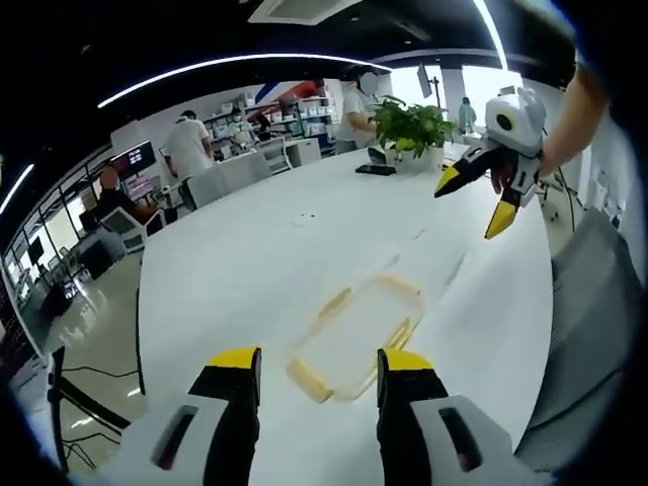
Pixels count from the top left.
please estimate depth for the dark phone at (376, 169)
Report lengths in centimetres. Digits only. 82.8
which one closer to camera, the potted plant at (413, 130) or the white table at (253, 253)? white table
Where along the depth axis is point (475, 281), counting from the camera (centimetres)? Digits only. 27.9
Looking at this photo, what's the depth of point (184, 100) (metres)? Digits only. 3.585
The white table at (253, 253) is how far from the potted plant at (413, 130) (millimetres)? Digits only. 727
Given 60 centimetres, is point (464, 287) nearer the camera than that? Yes
